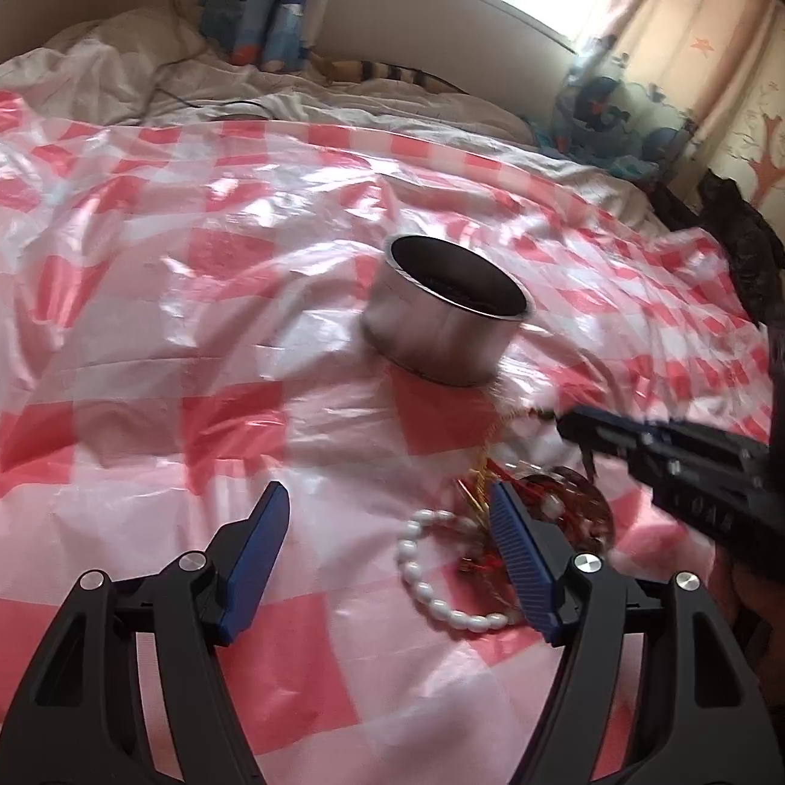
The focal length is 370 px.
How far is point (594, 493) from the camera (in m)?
0.176
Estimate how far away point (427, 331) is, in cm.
19.3
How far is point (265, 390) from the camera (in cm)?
17.6
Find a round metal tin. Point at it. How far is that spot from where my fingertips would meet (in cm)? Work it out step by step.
Where the fingertips would meet: pixel (385, 491), depth ≈ 13.1 cm
Round metal tin: pixel (444, 314), depth ≈ 18.5 cm
Ahead = object depth - fingertip depth = 18.5 - 13.1 = 5.4 cm
Right of the fingertips ≈ 3.0 cm
Down from the fingertips ≈ -7.5 cm
Total distance = sqrt(ahead^2 + right^2 + down^2) = sqrt(5.4^2 + 3.0^2 + (-7.5)^2) = 9.7 cm
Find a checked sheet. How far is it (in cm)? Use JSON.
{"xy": [118, 375], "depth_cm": 14.2}
